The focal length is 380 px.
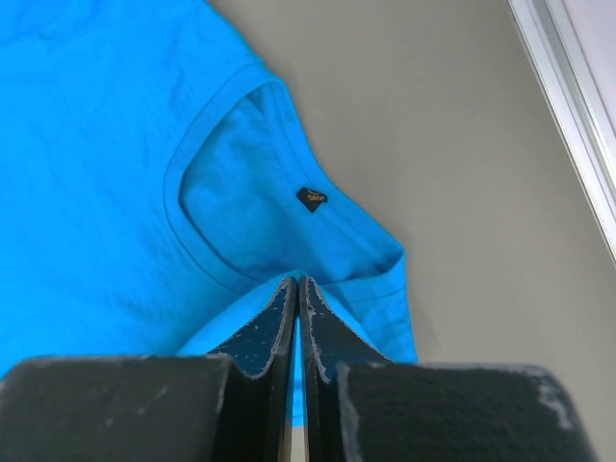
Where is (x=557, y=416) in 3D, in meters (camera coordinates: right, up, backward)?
(0.021, -0.015, -0.031)

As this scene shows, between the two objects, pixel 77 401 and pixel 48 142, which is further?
pixel 48 142

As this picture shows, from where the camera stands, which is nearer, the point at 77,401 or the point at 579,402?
the point at 77,401

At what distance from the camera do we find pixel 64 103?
0.851 ft

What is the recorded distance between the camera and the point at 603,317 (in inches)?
10.55

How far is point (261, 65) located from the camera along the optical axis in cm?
23.8

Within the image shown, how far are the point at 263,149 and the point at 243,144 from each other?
0.01 meters

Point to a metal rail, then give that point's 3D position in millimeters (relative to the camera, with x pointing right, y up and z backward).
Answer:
(568,106), at (172, 85, -246)

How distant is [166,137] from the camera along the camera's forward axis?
25.9 cm

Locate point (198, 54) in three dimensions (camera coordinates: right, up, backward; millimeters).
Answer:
(-71, 117, -244)

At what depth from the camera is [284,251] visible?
26.6 cm

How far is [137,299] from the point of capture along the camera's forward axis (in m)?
0.28

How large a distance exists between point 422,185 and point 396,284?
7.0cm

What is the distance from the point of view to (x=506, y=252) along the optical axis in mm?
263

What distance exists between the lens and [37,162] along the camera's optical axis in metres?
0.27

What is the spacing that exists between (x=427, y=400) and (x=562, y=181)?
279 millimetres

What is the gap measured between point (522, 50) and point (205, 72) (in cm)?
20.7

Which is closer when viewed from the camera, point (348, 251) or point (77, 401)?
point (77, 401)
